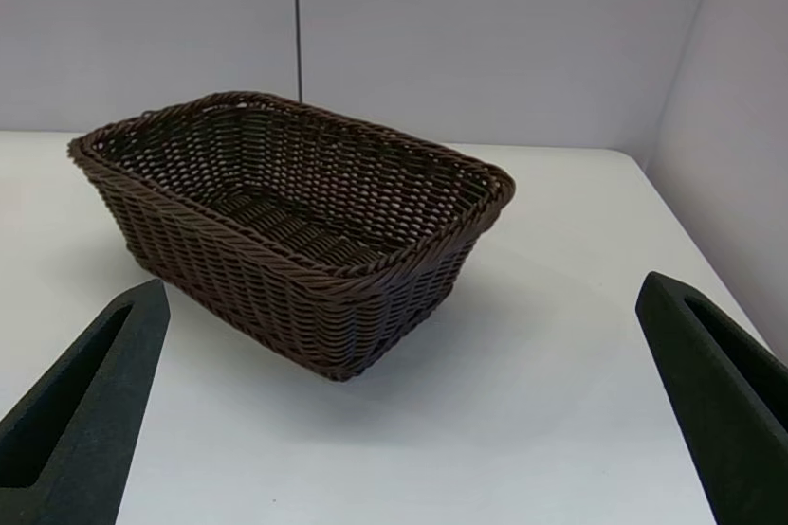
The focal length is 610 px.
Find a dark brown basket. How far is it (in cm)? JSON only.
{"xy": [308, 216], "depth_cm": 53.7}
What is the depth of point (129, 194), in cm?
40.3
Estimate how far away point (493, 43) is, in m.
0.630
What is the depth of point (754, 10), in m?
0.510
